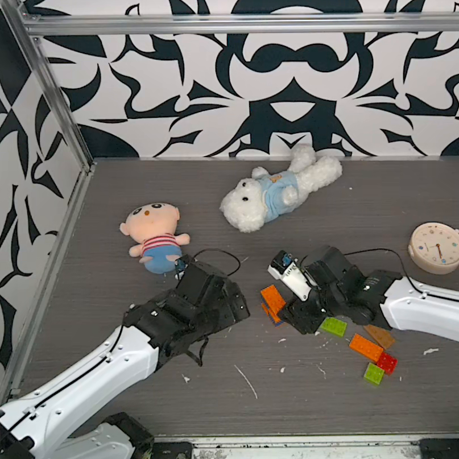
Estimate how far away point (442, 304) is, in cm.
55.6
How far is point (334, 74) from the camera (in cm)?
106.7
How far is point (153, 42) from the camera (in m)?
1.000
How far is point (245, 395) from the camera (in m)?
0.835
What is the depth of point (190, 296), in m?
0.636
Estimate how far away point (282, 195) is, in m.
0.996
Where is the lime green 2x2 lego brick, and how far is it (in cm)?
(374, 374), 83.8 cm
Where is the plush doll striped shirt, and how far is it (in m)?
(154, 225), 0.982 m
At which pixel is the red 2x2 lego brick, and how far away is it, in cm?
(388, 363), 85.1 cm
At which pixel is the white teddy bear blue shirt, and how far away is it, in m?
(252, 201), 1.026 m
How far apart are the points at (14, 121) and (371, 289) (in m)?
0.843
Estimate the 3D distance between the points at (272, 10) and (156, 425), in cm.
87.5
